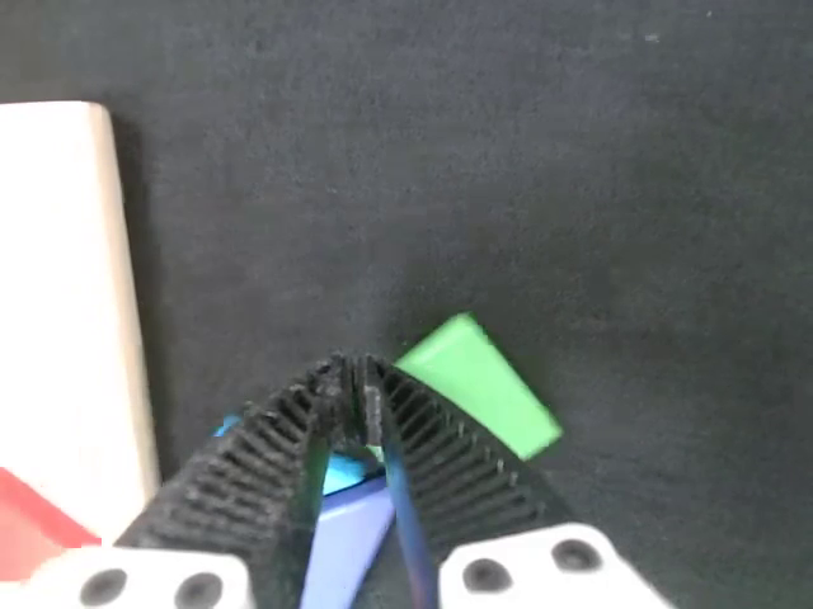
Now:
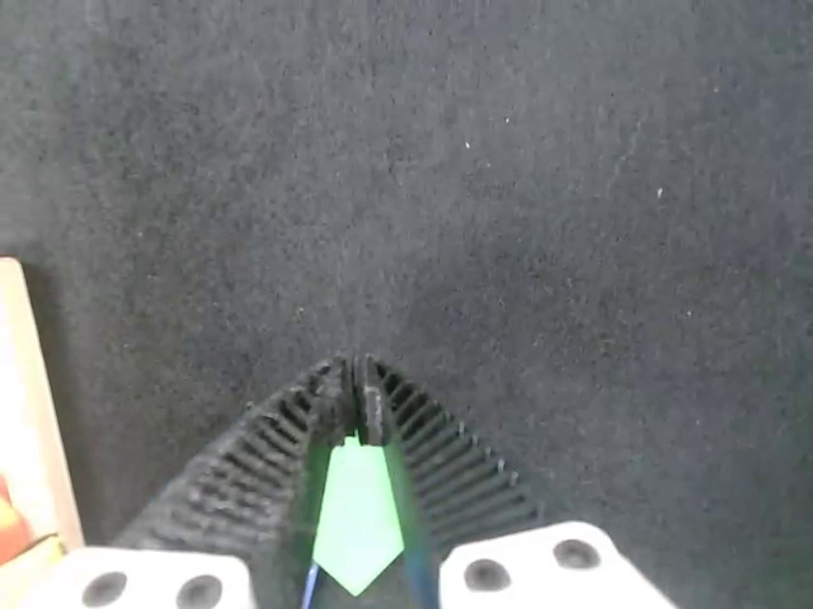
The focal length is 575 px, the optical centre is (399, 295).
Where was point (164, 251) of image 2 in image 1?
[281, 123]
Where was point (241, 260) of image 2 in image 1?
[369, 145]
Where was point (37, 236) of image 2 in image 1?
[135, 87]
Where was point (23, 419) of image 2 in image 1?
[106, 296]
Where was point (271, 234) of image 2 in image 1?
[407, 117]
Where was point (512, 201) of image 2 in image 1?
[693, 112]
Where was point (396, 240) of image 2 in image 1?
[551, 142]
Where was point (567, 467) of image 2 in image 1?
[690, 414]
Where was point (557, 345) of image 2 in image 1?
[708, 284]
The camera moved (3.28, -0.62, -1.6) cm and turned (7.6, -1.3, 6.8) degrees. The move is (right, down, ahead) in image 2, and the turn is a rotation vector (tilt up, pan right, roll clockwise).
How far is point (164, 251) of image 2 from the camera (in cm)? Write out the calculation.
Same point in image 1: (281, 123)
Lens distortion: small
Without the rotation = (281, 123) rotated by (-7.6, 1.3, -6.8) degrees = (283, 218)
Parallax in x = 283 - 164 = 119 px
Pixels from centre = 283 - 399 = -116 px
Depth = (focal length · move right - pixels from centre · move ahead) / parallax = (575 · 3.28 - (-116) · (-1.6)) / 119 = (1886 - 185.6) / 119 = 1700.4 / 119 = 14.3 cm
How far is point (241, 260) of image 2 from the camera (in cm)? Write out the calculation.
Same point in image 1: (369, 145)
Lens distortion: small
Without the rotation = (369, 145) rotated by (-7.6, 1.3, -6.8) degrees = (370, 228)
Parallax in x = 370 - 241 = 129 px
Pixels from centre = 370 - 399 = -29 px
Depth = (focal length · move right - pixels from centre · move ahead) / parallax = (575 · 3.28 - (-29) · (-1.6)) / 129 = (1886 - 46.4) / 129 = 1839.6 / 129 = 14.3 cm
